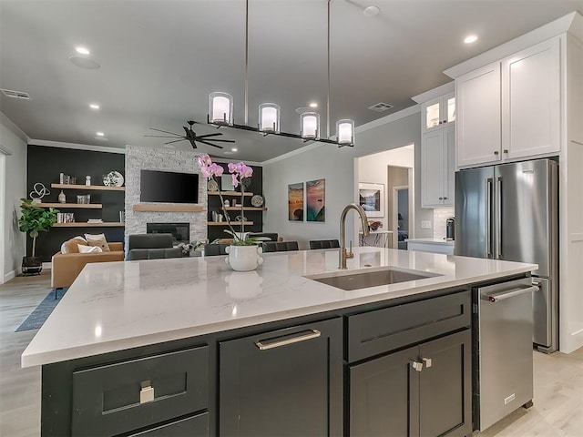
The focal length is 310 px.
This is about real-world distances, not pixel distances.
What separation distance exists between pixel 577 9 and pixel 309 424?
140 inches

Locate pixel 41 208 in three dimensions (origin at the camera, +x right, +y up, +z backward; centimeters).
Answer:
(-516, 22, -647)

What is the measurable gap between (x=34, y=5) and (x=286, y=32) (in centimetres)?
202

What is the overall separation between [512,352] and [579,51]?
284cm

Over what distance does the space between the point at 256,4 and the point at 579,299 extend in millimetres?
3804

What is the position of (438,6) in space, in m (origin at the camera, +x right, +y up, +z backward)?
(1.15, 1.66, -2.45)

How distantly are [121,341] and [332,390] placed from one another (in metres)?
0.74

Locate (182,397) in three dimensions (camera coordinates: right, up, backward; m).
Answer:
(-0.30, -0.49, -0.86)

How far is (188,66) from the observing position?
343 centimetres

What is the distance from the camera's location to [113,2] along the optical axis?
2.42m

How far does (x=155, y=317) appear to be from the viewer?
0.93 meters

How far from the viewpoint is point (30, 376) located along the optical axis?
236cm

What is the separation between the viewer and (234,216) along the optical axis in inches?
377

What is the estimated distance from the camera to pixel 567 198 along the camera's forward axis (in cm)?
272

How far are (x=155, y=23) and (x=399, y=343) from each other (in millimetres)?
3043

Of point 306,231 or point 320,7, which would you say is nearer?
point 320,7

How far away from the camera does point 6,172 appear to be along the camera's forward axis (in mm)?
5605

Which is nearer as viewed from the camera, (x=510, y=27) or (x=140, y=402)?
(x=140, y=402)

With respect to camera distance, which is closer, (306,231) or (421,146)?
(421,146)

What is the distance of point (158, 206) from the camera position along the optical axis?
25.3 feet

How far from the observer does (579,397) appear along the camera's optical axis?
6.78 feet

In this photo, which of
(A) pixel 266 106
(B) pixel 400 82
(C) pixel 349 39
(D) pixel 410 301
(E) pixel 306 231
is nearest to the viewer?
(D) pixel 410 301

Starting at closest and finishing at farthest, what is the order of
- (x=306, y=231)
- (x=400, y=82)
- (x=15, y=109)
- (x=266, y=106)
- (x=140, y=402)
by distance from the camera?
(x=140, y=402)
(x=266, y=106)
(x=400, y=82)
(x=15, y=109)
(x=306, y=231)
